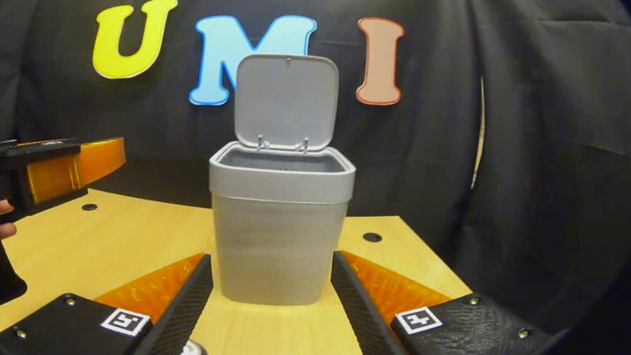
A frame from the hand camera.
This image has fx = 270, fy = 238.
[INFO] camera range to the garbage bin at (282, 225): 34.7 cm.
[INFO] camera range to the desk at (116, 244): 44.3 cm.
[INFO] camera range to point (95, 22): 46.8 cm.
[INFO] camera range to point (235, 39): 59.1 cm.
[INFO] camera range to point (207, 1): 54.2 cm.
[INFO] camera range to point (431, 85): 74.3 cm.
